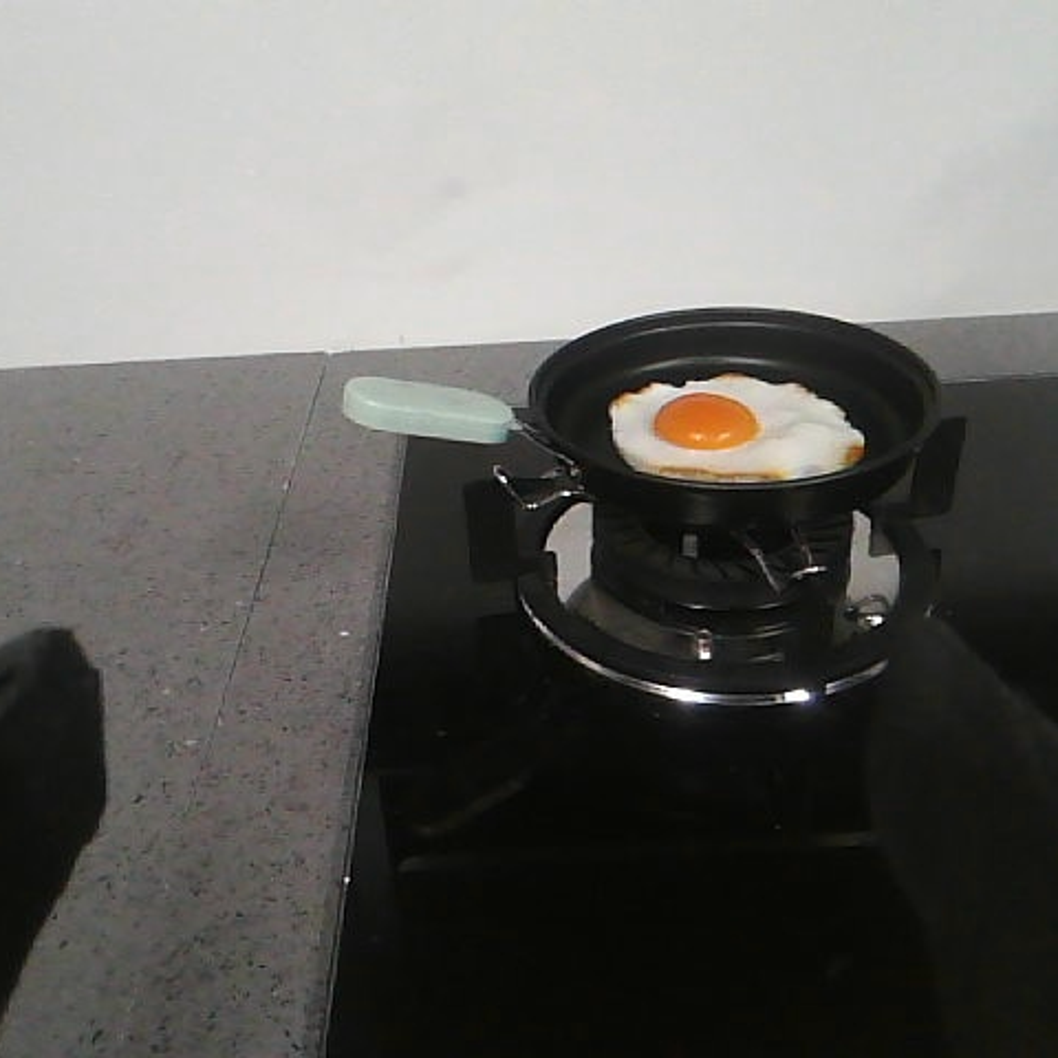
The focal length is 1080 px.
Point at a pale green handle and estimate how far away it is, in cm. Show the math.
Location: (393, 406)
Endpoints: (342, 399), (513, 422)
Span in the image = √((513 − 342)² + (422 − 399)²) = 173 px
Physical span ≈ 6.3 cm
Depth = focal length × physical span / span in the image = 1080 × 6.3 / 173 = 39.3 cm
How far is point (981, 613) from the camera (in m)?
0.45
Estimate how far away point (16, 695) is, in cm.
8.3
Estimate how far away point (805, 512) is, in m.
0.39
